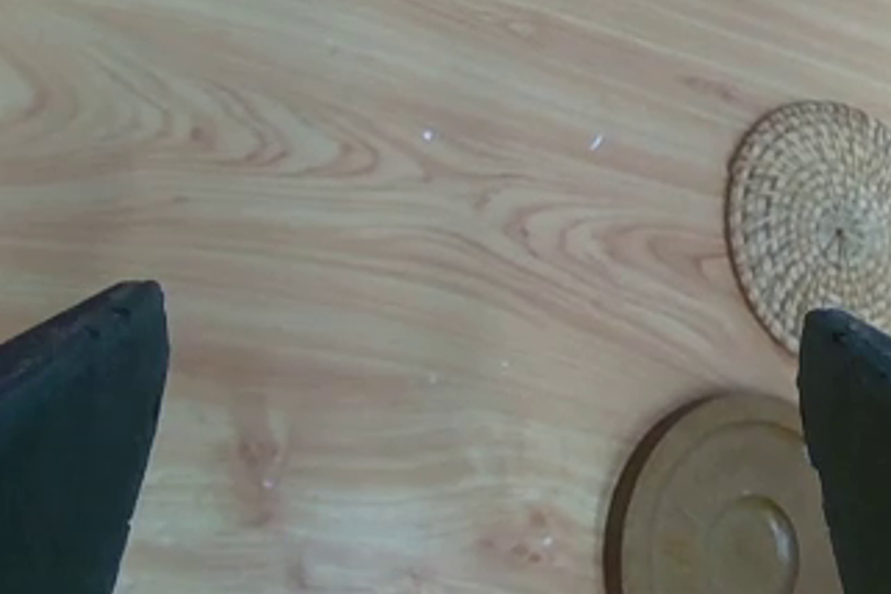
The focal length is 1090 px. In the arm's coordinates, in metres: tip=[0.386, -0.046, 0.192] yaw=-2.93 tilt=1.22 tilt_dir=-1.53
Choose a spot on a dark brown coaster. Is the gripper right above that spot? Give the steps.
Dark brown coaster: at (731, 556)
Spot straight below the gripper: (212, 423)
Gap right in the picture ≈ 0.176 m
Gap up in the picture ≈ -0.034 m
Picture right, in the arm's axes = (cos(yaw), sin(yaw)) = (cos(-2.93), sin(-2.93)) = (-0.978, -0.210)
Picture up, in the arm's axes = (-sin(yaw), cos(yaw)) = (0.210, -0.978)
Move = gap right × picture right + gap up × picture up = 0.176 × (-0.978, -0.210) + (-0.034) × (0.210, -0.978) = (-0.179, -0.004) m
Target = tip + move = (0.386, -0.046) + (-0.179, -0.004) = (0.207, -0.050) m
Distance to move = √((-0.179)² + (-0.004)²) = 0.179 m
Lined up (within 0.02 m)? 0.179 ≥ 0.02, so no
